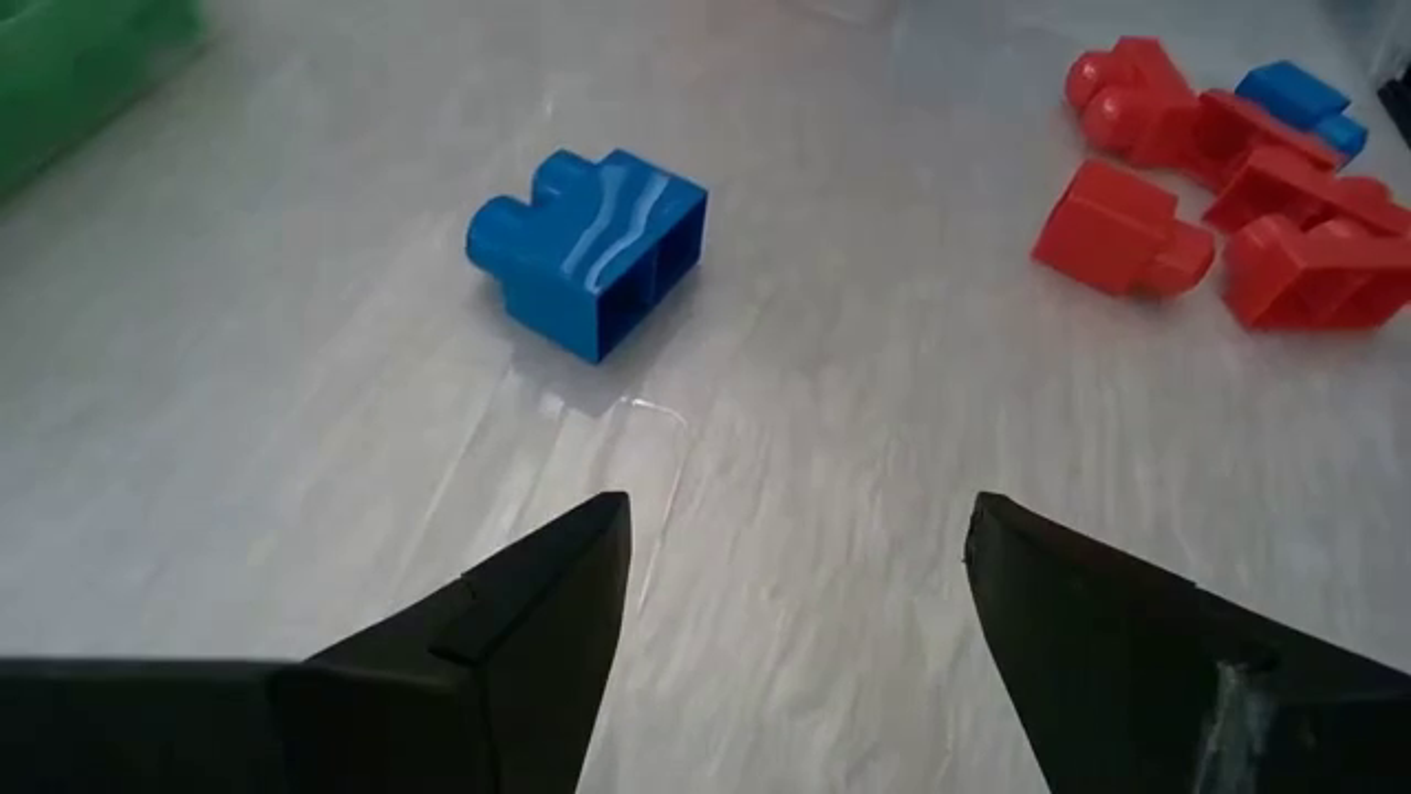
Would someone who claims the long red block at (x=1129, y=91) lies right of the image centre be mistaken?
no
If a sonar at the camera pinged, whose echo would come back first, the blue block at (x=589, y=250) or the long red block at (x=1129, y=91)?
the blue block
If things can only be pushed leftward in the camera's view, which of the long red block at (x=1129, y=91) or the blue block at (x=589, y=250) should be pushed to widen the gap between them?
the blue block
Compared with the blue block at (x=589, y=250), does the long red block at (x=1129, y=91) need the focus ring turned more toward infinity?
yes
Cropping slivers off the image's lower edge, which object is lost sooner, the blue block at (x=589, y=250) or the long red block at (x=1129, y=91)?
the blue block
